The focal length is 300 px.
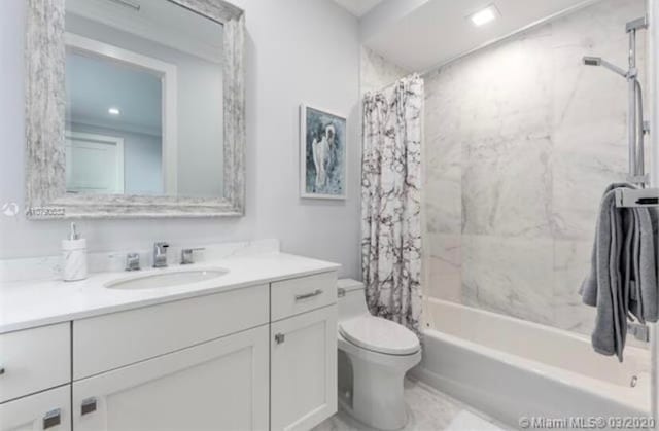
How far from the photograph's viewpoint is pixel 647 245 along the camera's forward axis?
89 cm

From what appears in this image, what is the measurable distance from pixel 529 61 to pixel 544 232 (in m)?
1.17

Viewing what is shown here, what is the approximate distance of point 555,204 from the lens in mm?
1937

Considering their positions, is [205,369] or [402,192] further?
[402,192]

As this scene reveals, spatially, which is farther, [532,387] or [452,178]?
[452,178]

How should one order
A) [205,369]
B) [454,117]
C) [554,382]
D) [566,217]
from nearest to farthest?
[205,369] → [554,382] → [566,217] → [454,117]

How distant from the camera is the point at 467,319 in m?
2.27

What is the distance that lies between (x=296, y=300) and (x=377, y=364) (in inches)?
24.8

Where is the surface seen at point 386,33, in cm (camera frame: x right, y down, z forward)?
(39, -126, 208)

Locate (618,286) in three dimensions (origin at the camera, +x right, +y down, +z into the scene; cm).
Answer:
(92, 23, 96)

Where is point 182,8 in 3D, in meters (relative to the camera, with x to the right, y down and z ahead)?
(-0.68, -0.96, 1.39)

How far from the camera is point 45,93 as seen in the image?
1.06 metres

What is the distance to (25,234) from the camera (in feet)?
3.41

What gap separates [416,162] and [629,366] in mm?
1541

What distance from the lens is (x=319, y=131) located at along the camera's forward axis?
1.94m

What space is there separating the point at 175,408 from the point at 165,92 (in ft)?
4.13

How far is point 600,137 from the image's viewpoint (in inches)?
69.6

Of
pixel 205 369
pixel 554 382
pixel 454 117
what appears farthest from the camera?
pixel 454 117

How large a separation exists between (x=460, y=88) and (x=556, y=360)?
2.01 metres

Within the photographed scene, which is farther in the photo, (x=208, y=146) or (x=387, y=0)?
(x=387, y=0)

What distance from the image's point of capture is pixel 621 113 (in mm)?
1698

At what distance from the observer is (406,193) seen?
1.93 m

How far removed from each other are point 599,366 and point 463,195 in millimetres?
1304
